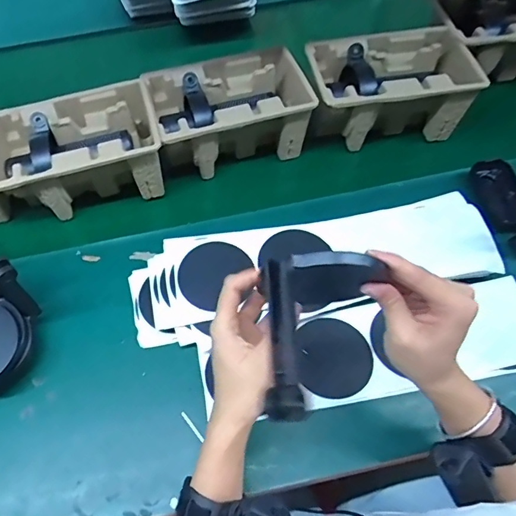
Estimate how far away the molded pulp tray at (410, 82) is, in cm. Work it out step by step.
Edges: (319, 104), (489, 83)
Physical size ~ 25.7 cm
Size in pixels = sqrt((489 - 319)**2 + (104 - 83)**2) = 171 px
Focal length ~ 440 px
Distance = focal length * physical size / size in pixels = 440 * 25.7 / 171 = 66.1 cm
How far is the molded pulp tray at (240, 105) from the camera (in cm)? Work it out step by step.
Edges: (159, 131), (315, 93)
Physical size ~ 23.9 cm
Size in pixels = sqrt((315 - 159)**2 + (131 - 93)**2) = 161 px
Distance = focal length * physical size / size in pixels = 440 * 23.9 / 161 = 65.3 cm
